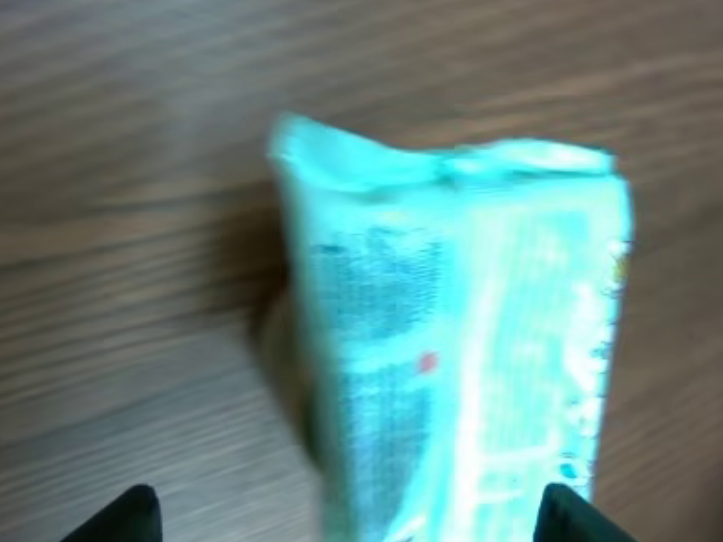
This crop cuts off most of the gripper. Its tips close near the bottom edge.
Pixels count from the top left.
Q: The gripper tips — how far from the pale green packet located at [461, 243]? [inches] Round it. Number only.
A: 2
